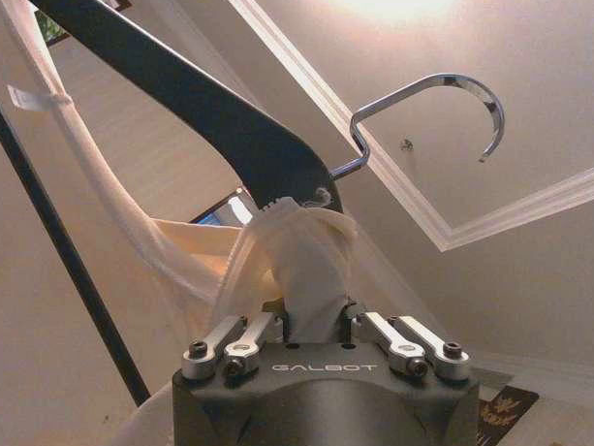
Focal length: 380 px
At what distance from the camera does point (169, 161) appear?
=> 2.73 meters
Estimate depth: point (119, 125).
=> 2.72 meters
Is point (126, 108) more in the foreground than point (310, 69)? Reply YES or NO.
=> NO
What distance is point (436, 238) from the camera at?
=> 2.20 meters
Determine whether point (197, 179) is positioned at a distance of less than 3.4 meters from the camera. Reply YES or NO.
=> YES
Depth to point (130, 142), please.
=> 2.71 meters
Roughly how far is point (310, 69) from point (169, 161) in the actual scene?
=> 1.24 meters
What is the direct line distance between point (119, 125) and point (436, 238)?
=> 2.30 meters
